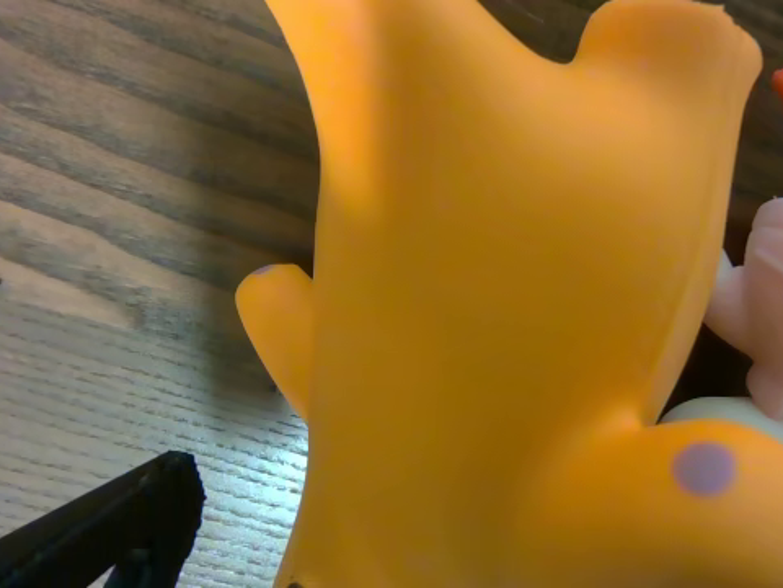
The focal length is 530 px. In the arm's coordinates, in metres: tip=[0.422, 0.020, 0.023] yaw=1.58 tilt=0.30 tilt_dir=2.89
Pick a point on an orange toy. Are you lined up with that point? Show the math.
Orange toy: pixel (473, 351)
Where the gripper would land: (437, 482)
Gap right in the image ~ 0.003 m
Gap up in the image ~ 0.029 m
Image right, in the arm's axes = (cos(yaw), sin(yaw)) = (cos(1.58), sin(1.58)) = (-0.009, 1.000)
Image up, in the arm's axes = (-sin(yaw), cos(yaw)) = (-1.000, -0.009)
Move = gap right * image right + gap up * image up = 0.003 * (-0.009, 1.000) + 0.029 * (-1.000, -0.009) = (-0.029, 0.003) m
Goal = tip + move = (0.422, 0.020) + (-0.029, 0.003) = (0.393, 0.023) m
Distance to move = sqrt((-0.029)**2 + 0.003**2) = 0.029 m
Lined up (within 0.02 m)? 0.029 >= 0.02, so no
